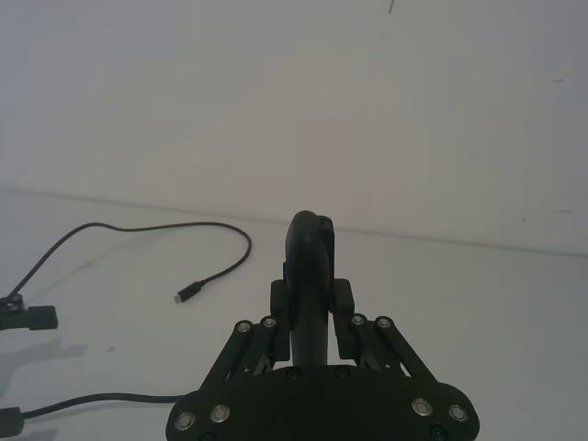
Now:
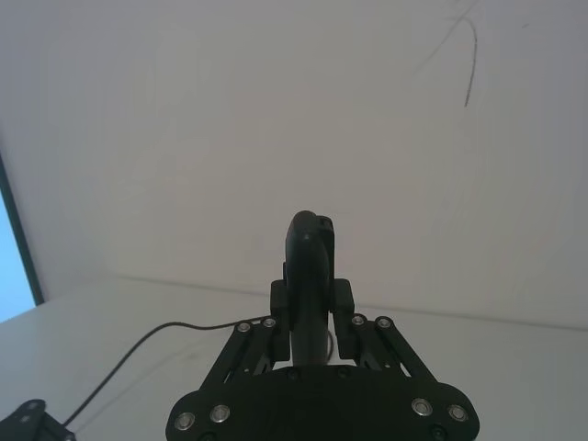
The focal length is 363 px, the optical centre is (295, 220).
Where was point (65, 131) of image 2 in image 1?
out of view
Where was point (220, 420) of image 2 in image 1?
on the gripper
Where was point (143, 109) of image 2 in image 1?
out of view
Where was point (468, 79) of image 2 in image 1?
out of view
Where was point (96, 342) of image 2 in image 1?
out of view
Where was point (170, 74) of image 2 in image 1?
out of view
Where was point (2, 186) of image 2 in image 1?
out of view
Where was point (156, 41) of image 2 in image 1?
out of view
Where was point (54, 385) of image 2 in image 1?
out of view
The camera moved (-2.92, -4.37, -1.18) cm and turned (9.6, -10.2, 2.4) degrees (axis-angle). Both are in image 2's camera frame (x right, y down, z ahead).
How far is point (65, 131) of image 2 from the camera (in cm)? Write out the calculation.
Match in image 1: out of view, so can't triangulate
Depth ≈ 71.8 cm
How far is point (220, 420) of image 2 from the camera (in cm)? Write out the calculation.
Match in image 1: it moves with the camera, so can't triangulate
Depth ≈ 9.6 cm
